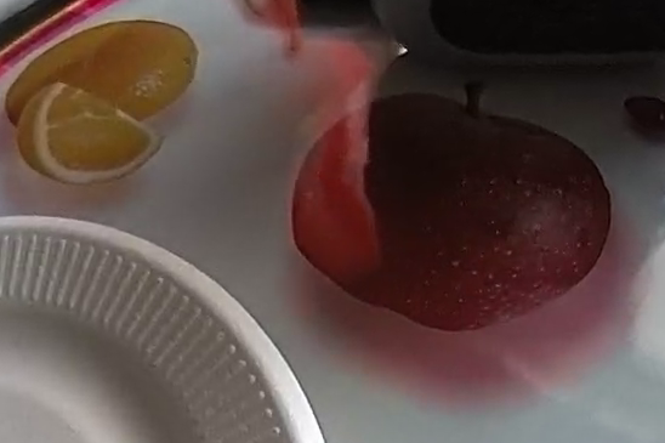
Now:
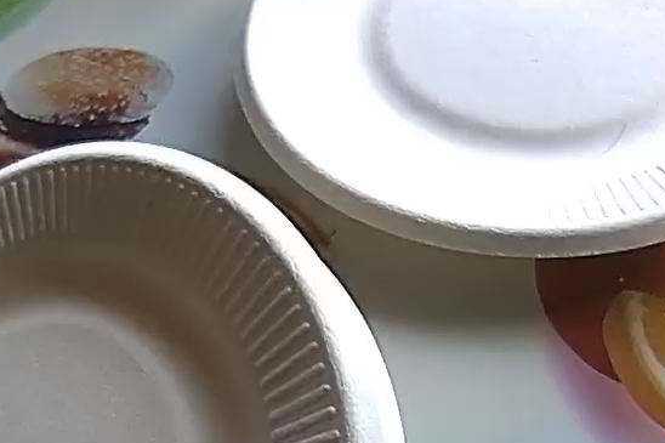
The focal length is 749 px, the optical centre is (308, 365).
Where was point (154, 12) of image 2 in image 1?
out of view
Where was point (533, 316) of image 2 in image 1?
out of view
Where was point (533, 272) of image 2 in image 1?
out of view
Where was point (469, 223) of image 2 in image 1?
out of view
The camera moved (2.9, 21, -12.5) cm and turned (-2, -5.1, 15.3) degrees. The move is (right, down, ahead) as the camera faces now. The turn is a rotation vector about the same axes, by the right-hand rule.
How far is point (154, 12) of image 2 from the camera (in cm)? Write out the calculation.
In image 1: out of view, so can't triangulate
Estimated depth ≈ 26.5 cm
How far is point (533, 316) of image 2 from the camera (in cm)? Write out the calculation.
In image 1: out of view, so can't triangulate
Estimated depth ≈ 16.4 cm
